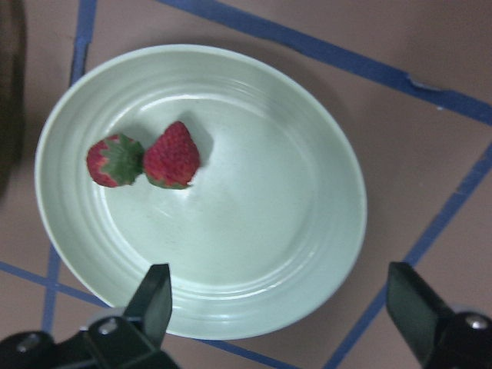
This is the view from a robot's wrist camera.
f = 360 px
remaining stroke from fingertips to the plate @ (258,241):
78 mm
L/R of the strawberry @ (171,161) w.r.t. gripper:
Left
camera-to-strawberry @ (171,161) distance:
194 mm
the plate L-R distance from jaws:
Left: 9 mm
